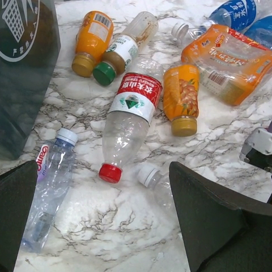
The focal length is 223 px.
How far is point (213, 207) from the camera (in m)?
0.084
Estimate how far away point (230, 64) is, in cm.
38.5
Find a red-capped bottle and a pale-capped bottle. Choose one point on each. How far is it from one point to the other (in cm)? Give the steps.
Red-capped bottle: pixel (128, 119), depth ~ 33.4 cm
Pale-capped bottle: pixel (49, 192), depth ~ 31.9 cm
Difference in the image plane ~ 15.7 cm
Depth difference = 33.4 - 31.9 = 1.5 cm
Straight-line distance = sqrt(difference in the image plane**2 + depth difference**2) = sqrt(15.7**2 + 1.5**2) = 15.8 cm
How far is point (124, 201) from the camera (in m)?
0.338
